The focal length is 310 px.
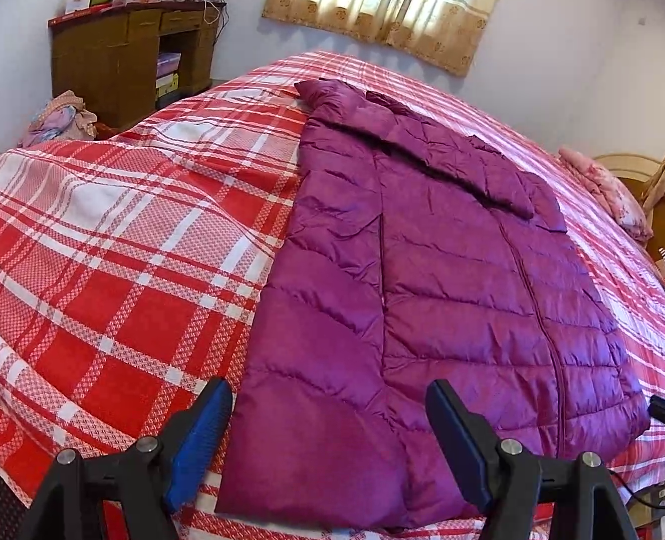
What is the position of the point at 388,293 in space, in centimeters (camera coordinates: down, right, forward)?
(1.4, 3.4, 18.5)

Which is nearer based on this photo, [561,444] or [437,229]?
[561,444]

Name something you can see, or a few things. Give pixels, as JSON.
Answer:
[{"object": "brown wooden desk", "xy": [124, 54]}, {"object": "pink pillow", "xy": [611, 189]}]

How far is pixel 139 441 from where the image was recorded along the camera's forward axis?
0.06m

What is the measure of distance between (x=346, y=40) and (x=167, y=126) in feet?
6.94

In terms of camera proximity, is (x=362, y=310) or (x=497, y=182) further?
(x=497, y=182)

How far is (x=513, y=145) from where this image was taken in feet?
2.83

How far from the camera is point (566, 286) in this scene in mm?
269

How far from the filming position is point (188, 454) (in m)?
0.07

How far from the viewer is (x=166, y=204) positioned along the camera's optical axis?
0.601 feet

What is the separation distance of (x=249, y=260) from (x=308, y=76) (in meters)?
0.59

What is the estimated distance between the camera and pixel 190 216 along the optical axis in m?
0.18

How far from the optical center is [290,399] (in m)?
0.12

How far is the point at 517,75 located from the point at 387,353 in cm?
257.4

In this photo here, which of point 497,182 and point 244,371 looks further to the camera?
point 497,182

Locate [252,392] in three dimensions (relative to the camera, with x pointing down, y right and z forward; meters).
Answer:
(0.048, -0.031, 0.111)

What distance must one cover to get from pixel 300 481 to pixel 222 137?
29.4cm

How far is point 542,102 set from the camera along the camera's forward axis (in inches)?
69.36
